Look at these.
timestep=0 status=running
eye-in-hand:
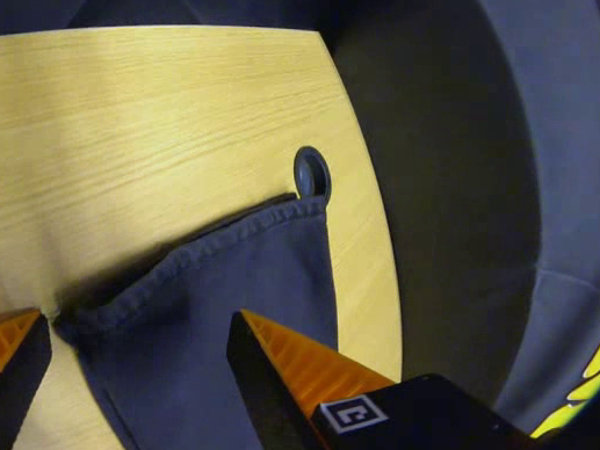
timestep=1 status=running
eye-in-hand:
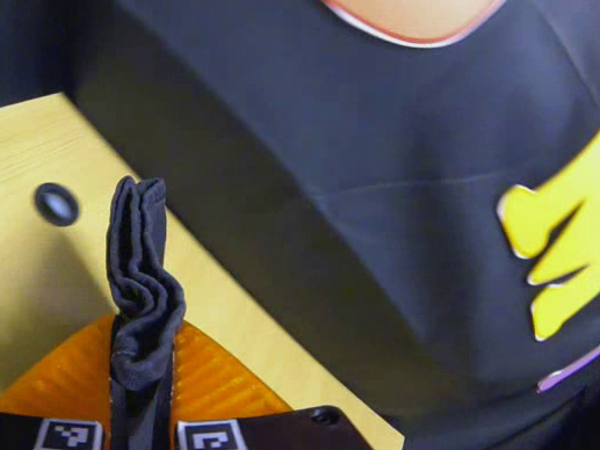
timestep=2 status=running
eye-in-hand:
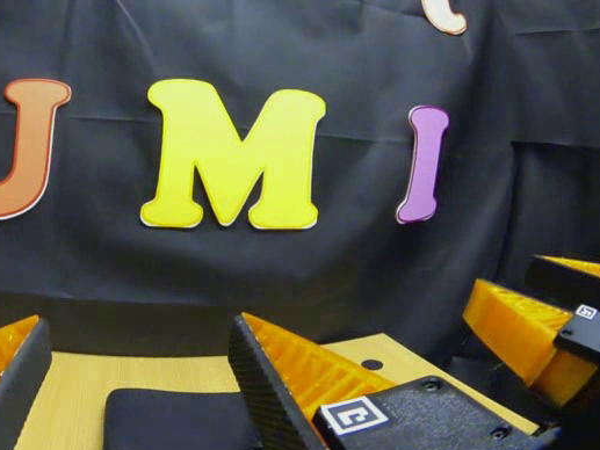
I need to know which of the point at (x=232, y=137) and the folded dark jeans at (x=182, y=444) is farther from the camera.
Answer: the point at (x=232, y=137)
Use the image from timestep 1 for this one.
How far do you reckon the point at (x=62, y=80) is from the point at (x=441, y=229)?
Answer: 51.4 cm
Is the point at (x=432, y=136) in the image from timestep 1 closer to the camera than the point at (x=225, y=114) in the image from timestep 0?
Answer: nope
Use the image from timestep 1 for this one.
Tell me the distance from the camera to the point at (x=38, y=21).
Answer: 31.5 cm
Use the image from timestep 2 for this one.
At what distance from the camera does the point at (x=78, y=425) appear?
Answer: 43.6 cm
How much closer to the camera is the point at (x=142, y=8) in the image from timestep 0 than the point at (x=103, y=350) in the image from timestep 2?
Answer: 23.1 cm
